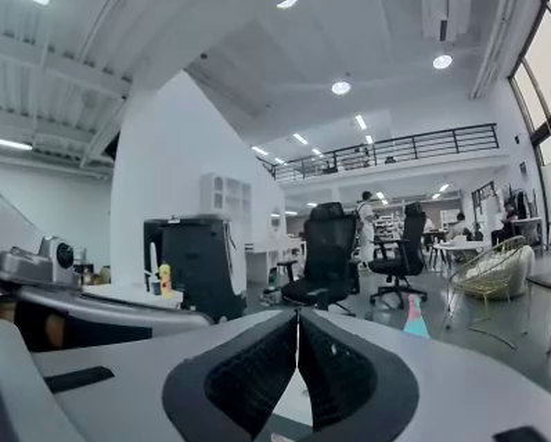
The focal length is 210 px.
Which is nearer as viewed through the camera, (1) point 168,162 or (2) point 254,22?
(1) point 168,162

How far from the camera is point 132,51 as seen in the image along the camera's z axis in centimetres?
138.6

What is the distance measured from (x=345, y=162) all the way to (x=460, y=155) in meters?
3.291

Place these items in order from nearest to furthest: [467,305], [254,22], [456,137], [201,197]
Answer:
[467,305] → [201,197] → [254,22] → [456,137]

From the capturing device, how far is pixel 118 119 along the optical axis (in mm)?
2084

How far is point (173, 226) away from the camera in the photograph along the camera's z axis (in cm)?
173.9

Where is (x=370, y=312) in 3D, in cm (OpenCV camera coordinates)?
(91.1, 91.1, 183.7)

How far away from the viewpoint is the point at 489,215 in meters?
4.098

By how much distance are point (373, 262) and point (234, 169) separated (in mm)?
2835

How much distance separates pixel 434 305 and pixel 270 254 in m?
2.888

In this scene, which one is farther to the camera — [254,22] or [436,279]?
[254,22]

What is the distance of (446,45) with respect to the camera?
9.684 feet

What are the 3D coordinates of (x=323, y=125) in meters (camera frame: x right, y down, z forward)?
(1.564, -3.195, 6.401)

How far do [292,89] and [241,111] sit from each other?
2.141m

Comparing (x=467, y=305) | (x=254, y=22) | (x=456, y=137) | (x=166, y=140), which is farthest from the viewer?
(x=456, y=137)

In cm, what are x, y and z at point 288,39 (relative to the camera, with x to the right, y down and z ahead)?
(22.1, -430.6, 394.2)

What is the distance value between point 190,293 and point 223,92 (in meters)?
6.320

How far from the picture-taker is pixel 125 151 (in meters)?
1.580

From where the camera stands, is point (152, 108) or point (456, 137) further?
point (456, 137)

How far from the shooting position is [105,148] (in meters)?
2.889

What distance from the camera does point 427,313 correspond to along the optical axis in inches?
60.95

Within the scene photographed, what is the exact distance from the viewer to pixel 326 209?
1791mm

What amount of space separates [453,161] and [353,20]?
4.183m
